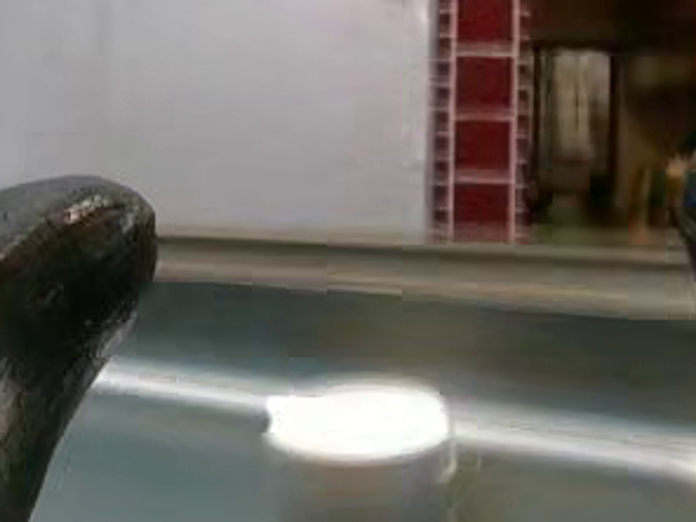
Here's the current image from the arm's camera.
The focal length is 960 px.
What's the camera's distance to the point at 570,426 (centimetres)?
approximately 18.1 cm
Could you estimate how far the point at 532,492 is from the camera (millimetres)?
approximately 174 mm
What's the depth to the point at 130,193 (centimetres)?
approximately 9.9 cm
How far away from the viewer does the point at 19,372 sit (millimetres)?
approximately 76 mm
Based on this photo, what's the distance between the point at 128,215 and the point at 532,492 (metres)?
approximately 0.106 m
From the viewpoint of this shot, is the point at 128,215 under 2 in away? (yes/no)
no
